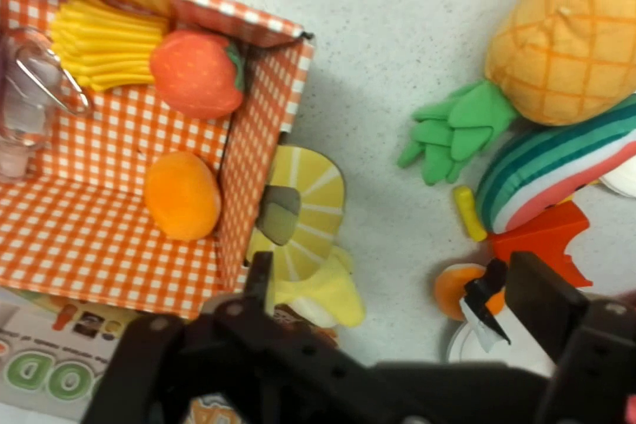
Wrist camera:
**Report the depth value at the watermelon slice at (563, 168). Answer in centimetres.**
27.3 cm

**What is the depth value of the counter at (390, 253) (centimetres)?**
37.8 cm

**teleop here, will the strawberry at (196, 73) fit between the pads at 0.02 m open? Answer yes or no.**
no

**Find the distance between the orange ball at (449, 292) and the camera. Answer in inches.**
14.3 in

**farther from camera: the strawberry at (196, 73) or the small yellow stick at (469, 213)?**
the small yellow stick

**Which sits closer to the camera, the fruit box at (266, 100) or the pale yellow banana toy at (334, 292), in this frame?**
the fruit box

